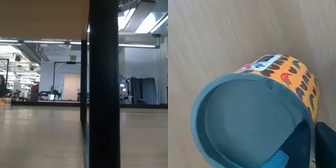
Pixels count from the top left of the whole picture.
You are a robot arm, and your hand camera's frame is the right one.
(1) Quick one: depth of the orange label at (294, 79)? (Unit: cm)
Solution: 11.1 centimeters
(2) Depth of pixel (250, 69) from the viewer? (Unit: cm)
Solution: 10.6 centimeters
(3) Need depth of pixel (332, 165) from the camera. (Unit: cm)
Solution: 6.7 centimeters
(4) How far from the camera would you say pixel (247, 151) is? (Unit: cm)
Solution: 11.6 centimeters
